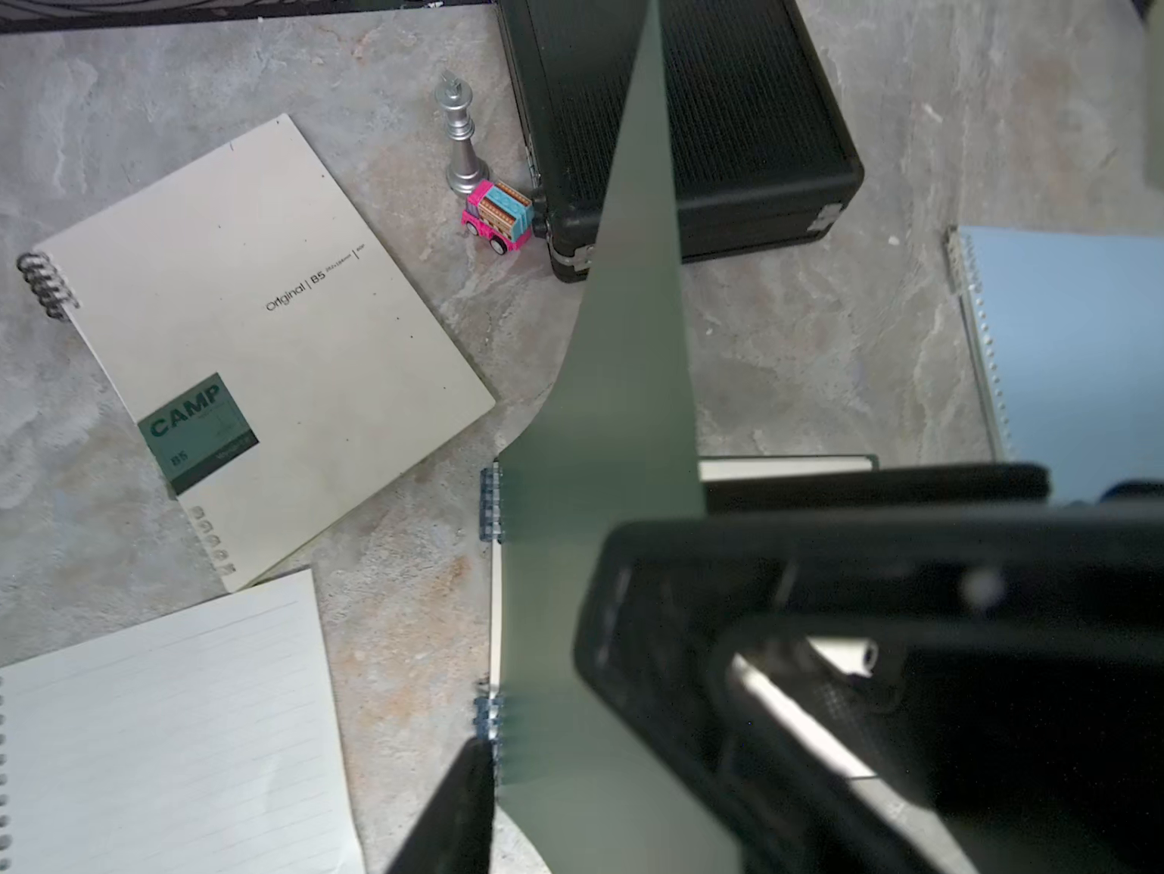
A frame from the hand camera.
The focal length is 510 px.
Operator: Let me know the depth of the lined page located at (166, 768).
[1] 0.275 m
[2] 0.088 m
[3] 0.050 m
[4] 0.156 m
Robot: 1
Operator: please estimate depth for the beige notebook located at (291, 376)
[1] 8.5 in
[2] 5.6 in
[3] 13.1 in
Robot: 3
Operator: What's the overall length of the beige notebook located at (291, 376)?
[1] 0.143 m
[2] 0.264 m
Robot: 2
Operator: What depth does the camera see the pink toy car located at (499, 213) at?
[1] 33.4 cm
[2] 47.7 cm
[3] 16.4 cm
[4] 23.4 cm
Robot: 1
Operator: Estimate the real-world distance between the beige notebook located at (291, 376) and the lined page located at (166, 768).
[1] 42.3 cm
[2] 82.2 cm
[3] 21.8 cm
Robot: 3
